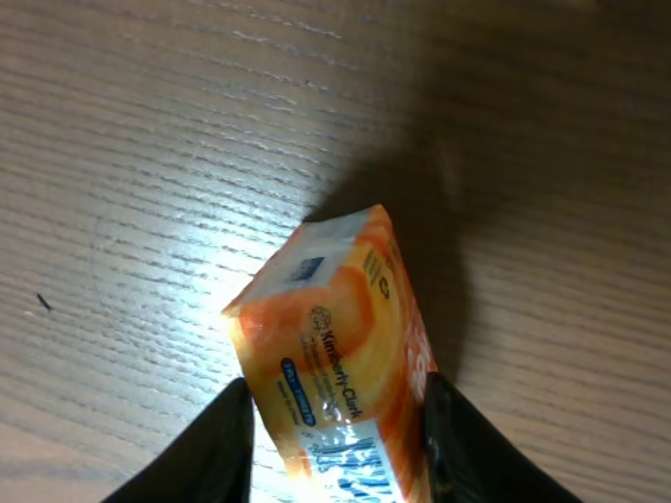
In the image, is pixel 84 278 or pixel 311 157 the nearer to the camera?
pixel 311 157

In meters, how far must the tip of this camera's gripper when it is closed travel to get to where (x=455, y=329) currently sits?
0.053

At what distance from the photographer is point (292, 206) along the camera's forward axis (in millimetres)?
126

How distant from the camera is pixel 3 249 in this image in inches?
5.57

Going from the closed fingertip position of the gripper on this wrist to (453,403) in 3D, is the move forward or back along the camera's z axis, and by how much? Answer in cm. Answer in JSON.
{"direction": "back", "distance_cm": 1.7}

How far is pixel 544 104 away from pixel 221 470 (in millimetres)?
106

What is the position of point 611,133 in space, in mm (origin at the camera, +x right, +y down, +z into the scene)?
(68, -29, 111)

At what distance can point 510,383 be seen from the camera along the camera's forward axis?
136 mm

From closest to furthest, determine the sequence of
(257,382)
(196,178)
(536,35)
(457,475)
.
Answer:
1. (457,475)
2. (257,382)
3. (536,35)
4. (196,178)

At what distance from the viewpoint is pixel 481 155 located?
0.116 meters

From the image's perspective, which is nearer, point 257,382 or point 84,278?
point 257,382

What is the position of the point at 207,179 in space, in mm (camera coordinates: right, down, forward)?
(-36, -20, 126)

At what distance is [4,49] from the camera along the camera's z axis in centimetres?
12.1

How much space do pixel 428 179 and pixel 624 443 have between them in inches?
4.03

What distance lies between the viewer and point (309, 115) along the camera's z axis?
11.7 centimetres

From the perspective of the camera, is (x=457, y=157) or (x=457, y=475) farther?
(x=457, y=157)

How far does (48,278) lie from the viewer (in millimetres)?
143

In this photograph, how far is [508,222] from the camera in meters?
0.121

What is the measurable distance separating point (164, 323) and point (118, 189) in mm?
44

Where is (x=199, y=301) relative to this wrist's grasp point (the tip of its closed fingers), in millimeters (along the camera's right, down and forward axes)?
(-41, -19, 44)

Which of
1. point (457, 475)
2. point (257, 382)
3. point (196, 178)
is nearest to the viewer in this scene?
point (457, 475)

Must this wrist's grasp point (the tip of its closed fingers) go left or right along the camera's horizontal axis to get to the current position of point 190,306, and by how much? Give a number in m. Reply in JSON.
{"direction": "left", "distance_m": 0.044}

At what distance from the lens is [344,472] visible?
0.086 meters

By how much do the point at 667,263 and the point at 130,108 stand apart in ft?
0.490

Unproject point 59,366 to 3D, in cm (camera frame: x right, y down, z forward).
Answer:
(-9.5, 4.0, 15.4)

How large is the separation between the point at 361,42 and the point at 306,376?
0.262 ft
